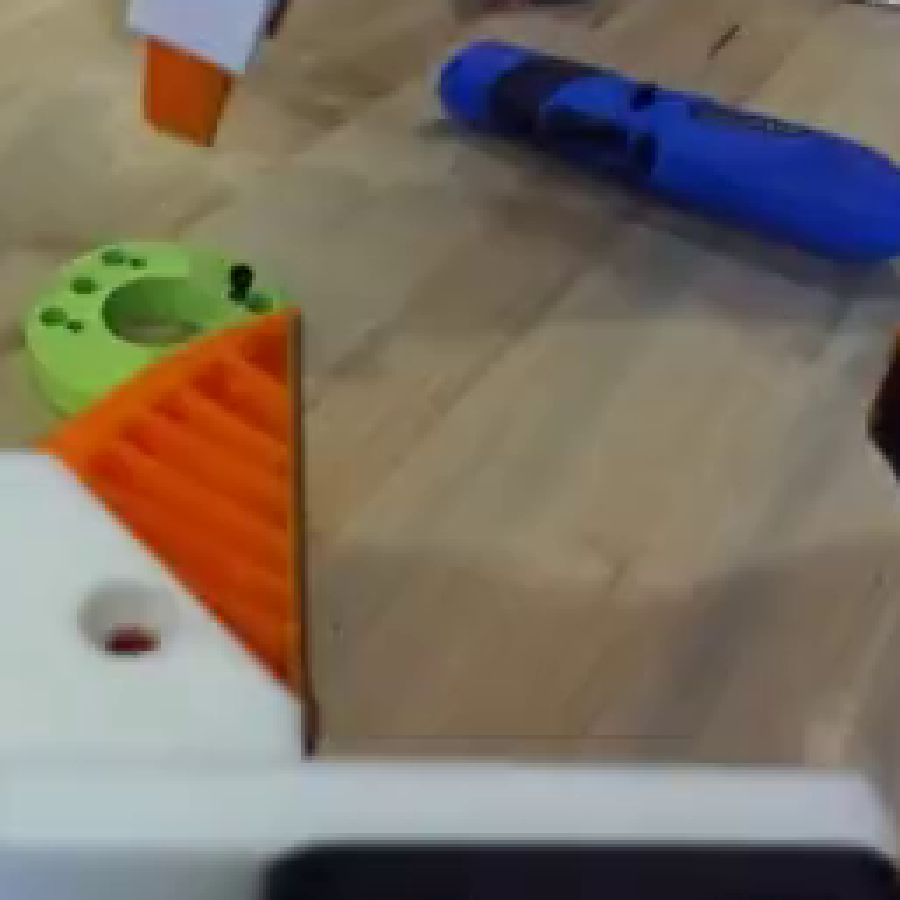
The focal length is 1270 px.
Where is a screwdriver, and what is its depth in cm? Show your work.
Pixel: (772, 176)
Endpoints: (698, 212), (730, 108)
Apparent size = √((730 - 698)² + (212 - 108)²) = 109 px
Physical size ≈ 4.3 cm
Distance from the camera = focal length · physical size / apparent size = 1270 · 4.3 / 109 = 50.1 cm
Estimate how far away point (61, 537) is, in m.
0.142
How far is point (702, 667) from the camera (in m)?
0.350
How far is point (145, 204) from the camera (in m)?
0.517
